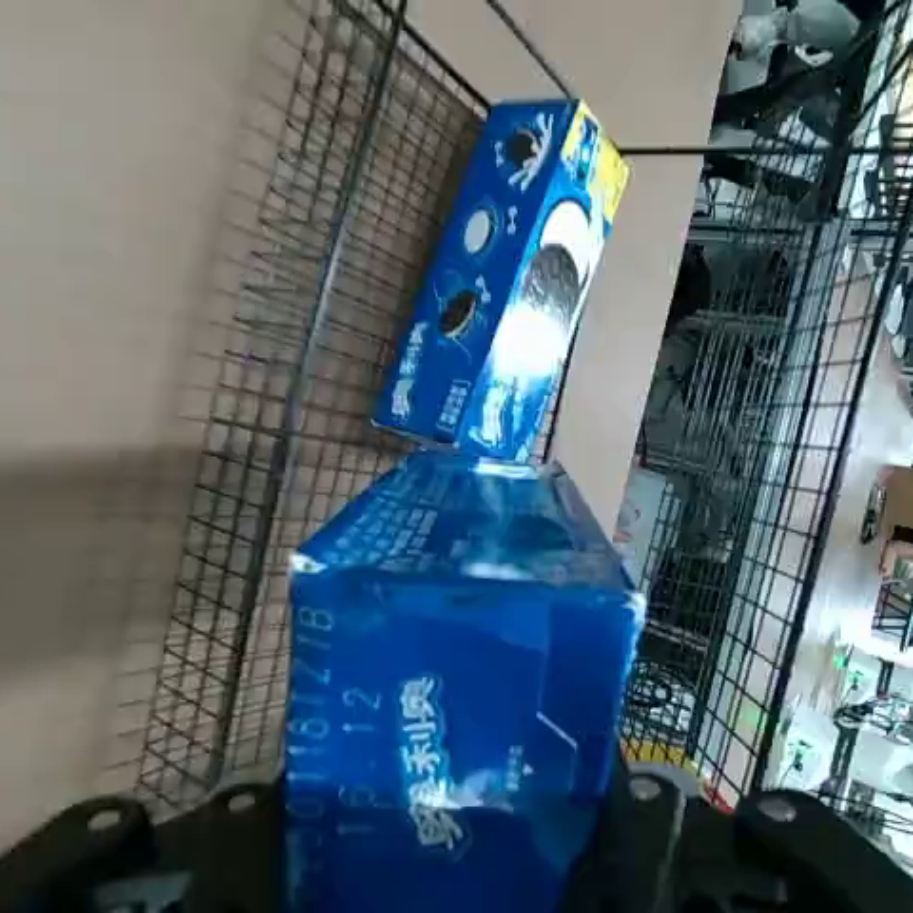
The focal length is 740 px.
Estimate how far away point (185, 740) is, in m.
0.30
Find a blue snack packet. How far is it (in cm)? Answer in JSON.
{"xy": [446, 685], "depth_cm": 8.9}
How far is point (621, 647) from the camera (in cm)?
8.9
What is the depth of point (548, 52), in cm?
41.5
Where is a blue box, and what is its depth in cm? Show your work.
Pixel: (505, 288)
Endpoints: (455, 441), (562, 98)
Size in pixels = √((562 - 455)² + (441 - 98)²) = 359 px
True size ≈ 16.8 cm
Distance = focal length × true size / size in pixels = 740 × 16.8 / 359 = 34.6 cm
